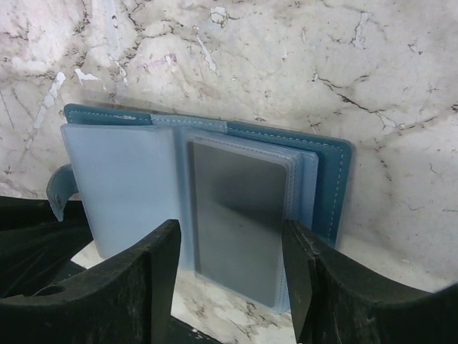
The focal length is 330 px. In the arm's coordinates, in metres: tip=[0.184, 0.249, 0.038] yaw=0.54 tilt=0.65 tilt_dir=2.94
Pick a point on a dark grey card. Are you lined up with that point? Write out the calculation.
Dark grey card: pixel (238, 182)
Going straight down, the gripper lands at: (247, 211)
Offset right in the picture ~ -0.004 m
Offset up in the picture ~ 0.015 m
Picture right, in the arm's axes = (cos(yaw), sin(yaw)) = (cos(0.54), sin(0.54)) = (0.858, 0.514)
Picture up, in the arm's axes = (-sin(yaw), cos(yaw)) = (-0.514, 0.858)
Move = offset right * picture right + offset up * picture up = -0.004 * (0.858, 0.514) + 0.015 * (-0.514, 0.858) = (-0.011, 0.011) m
New position = tip + move = (0.184, 0.249) + (-0.011, 0.011) = (0.173, 0.260) m
Length of the move = sqrt((-0.011)**2 + 0.011**2) = 0.016 m
Lined up (within 0.02 m)? 0.016 < 0.02, so yes
